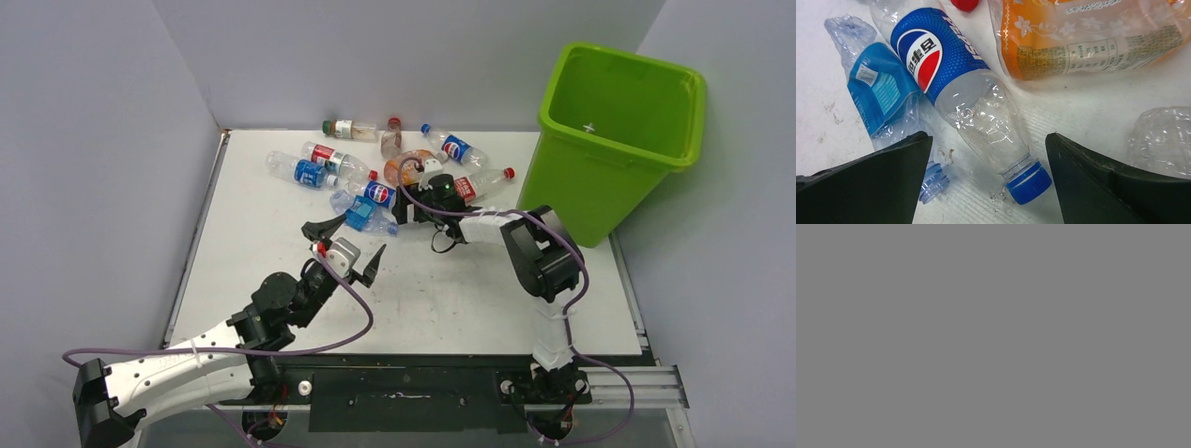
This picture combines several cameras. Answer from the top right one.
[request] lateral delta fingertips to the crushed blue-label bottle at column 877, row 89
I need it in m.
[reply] left: 0.112 meters
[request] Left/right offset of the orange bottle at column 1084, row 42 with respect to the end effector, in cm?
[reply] right: 6.4 centimeters
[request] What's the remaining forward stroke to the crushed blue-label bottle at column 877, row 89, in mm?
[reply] about 65 millimeters
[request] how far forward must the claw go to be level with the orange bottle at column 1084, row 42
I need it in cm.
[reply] about 3.6 centimeters
